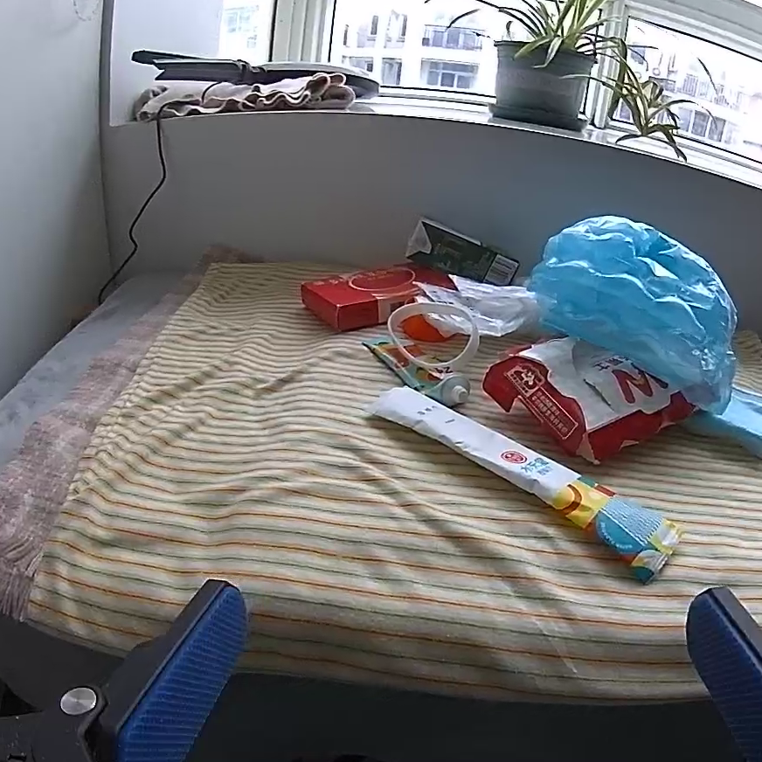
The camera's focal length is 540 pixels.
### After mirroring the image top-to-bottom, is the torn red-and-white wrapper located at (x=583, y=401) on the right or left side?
right

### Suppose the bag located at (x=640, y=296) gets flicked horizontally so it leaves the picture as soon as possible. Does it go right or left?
right

